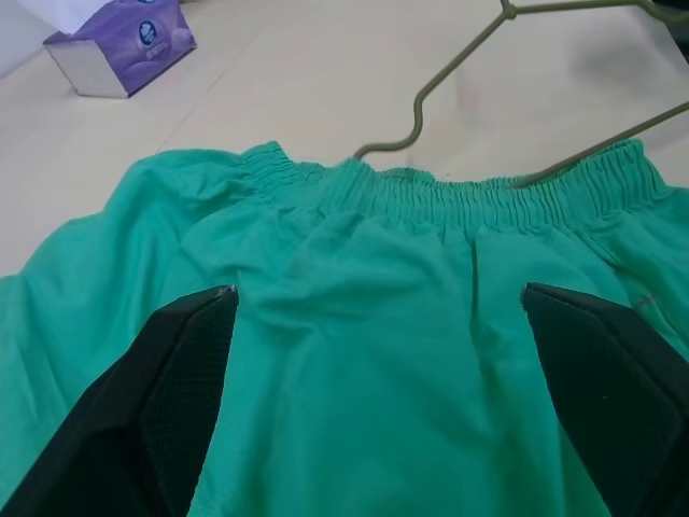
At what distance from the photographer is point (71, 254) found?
0.226 meters

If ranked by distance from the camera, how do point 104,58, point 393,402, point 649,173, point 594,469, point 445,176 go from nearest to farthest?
1. point 594,469
2. point 393,402
3. point 649,173
4. point 445,176
5. point 104,58

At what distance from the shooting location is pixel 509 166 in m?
0.238

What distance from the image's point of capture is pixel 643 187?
19.5 centimetres

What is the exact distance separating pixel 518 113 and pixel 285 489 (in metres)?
0.257

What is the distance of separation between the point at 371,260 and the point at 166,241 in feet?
0.396

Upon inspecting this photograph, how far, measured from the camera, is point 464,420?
0.143m

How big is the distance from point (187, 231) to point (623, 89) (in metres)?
0.285

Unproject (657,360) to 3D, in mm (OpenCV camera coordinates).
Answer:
(48, 15, 65)

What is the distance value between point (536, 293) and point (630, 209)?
0.438 feet

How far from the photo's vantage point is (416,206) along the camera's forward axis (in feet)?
0.705

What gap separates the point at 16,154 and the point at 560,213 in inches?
18.77

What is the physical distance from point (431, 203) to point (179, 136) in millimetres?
250

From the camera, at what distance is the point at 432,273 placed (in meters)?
0.183

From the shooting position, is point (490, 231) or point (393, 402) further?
point (490, 231)

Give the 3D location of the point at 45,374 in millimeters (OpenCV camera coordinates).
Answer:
(-135, 51, 189)

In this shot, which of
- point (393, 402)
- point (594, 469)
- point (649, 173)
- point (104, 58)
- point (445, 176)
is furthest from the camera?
point (104, 58)

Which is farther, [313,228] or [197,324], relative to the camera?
[313,228]

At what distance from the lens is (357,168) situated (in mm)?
235

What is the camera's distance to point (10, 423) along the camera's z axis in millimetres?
176

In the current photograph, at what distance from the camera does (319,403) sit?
0.162 meters

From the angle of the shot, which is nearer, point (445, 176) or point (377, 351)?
point (377, 351)

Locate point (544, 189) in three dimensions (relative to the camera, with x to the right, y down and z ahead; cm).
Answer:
(9.8, -3.6, 20.9)
